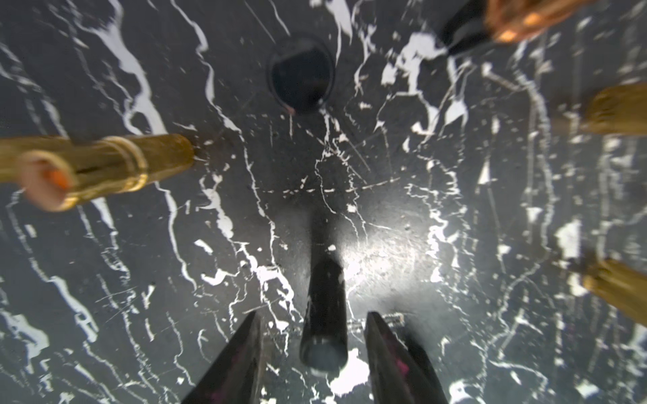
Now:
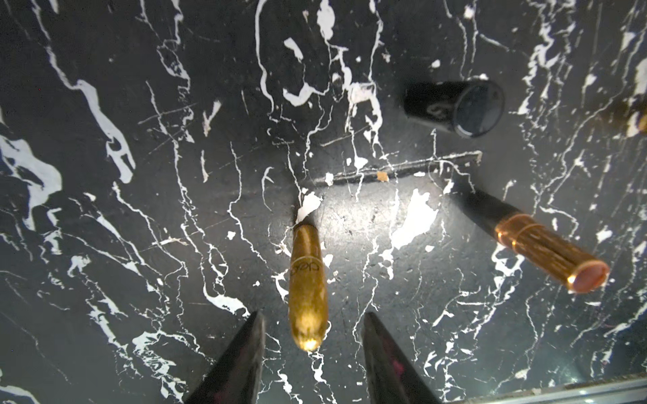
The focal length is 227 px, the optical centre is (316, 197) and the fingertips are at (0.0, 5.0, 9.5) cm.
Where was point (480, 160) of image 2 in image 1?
[403, 321]
